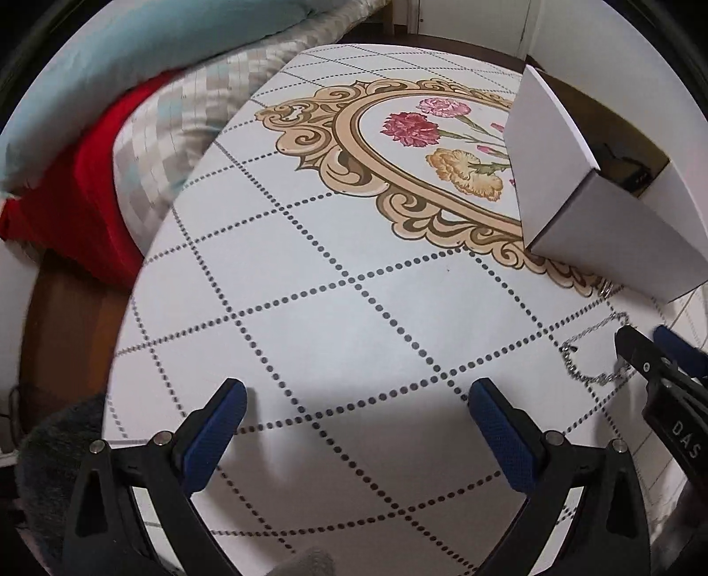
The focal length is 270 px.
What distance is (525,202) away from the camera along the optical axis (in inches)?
5.24

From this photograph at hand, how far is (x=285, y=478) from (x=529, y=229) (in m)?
0.181

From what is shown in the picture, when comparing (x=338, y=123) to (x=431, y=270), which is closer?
(x=431, y=270)

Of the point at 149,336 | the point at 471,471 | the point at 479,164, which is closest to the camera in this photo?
the point at 471,471

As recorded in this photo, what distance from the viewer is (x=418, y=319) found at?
0.408 feet

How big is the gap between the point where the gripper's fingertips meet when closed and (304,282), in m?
0.051

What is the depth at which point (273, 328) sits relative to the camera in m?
0.126

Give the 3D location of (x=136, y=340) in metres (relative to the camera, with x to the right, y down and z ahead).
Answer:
(-0.137, 0.025, 0.127)

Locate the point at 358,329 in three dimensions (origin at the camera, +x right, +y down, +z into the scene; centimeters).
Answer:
(0.1, 1.3, 12.4)

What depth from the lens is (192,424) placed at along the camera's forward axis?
7.2 cm

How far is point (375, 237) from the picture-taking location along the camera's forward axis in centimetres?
14.0

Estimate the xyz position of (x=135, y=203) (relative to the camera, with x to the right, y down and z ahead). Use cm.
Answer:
(-21.9, -9.7, 19.1)

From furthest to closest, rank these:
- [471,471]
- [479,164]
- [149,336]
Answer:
[479,164] > [149,336] > [471,471]

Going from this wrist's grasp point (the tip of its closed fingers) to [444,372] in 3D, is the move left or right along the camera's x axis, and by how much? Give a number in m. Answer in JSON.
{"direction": "right", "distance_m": 0.041}

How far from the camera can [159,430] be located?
0.360 feet

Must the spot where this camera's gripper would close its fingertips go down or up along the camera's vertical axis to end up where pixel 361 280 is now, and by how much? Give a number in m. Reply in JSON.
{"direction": "up", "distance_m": 0.044}

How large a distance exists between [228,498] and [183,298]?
0.113m

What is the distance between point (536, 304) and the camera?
12.3 cm

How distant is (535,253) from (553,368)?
65mm

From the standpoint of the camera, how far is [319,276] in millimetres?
134

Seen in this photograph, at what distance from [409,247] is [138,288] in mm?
174

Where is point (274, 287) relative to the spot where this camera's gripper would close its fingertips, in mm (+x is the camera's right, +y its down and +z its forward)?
(-41, -41, 3)

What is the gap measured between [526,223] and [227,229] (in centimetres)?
17.8

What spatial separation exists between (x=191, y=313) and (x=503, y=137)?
0.255 meters

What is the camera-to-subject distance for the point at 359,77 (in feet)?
0.670

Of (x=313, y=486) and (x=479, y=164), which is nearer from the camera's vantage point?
(x=313, y=486)

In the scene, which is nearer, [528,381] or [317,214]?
[528,381]
